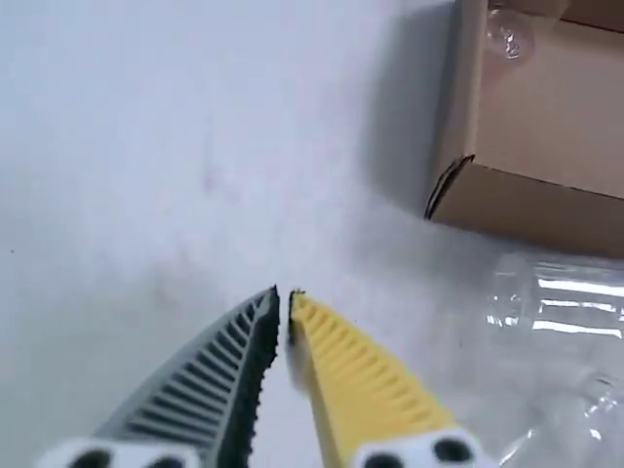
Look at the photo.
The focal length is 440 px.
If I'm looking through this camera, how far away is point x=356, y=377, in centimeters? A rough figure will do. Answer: 10 cm
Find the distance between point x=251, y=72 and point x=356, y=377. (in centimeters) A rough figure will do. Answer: 19 cm
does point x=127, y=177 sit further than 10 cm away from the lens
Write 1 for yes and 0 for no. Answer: 1
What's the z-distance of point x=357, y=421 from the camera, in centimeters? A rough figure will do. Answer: 9 cm
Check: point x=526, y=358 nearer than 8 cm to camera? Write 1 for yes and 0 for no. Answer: 0
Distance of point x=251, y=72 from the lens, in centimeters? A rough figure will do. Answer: 24 cm
